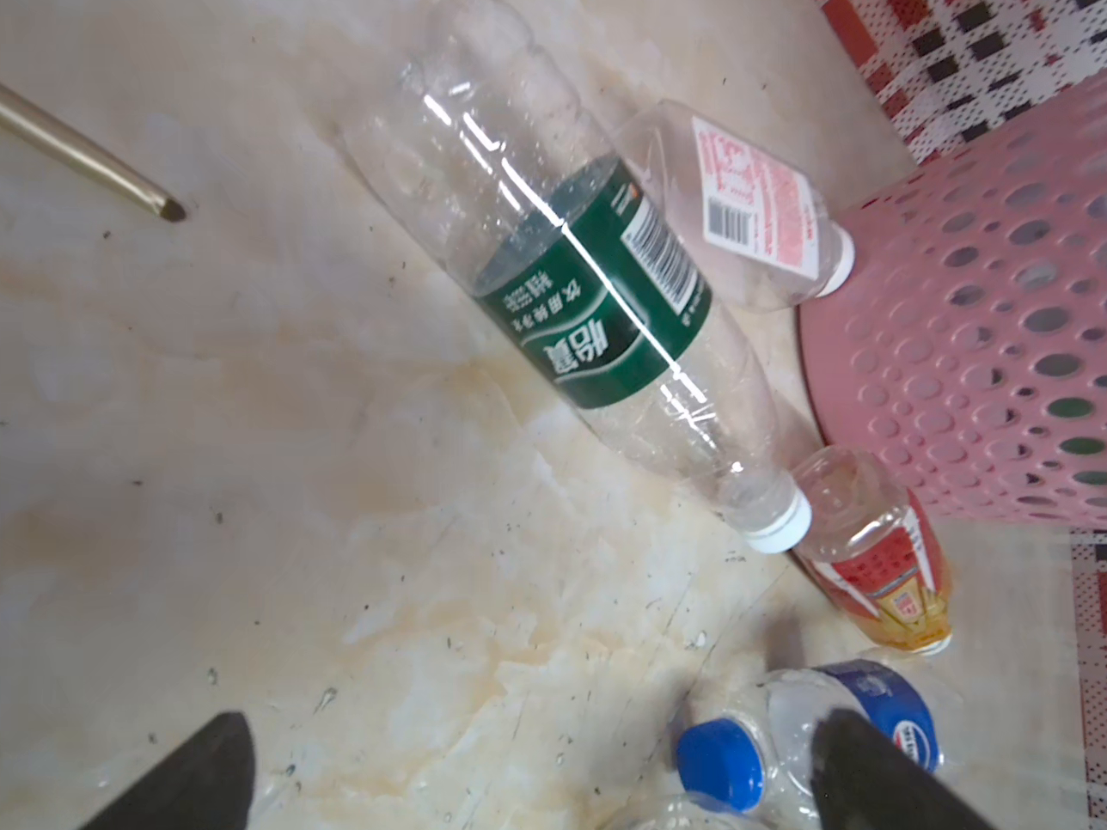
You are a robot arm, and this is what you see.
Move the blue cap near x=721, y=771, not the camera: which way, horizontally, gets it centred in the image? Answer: Left
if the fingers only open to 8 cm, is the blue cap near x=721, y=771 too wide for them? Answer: No
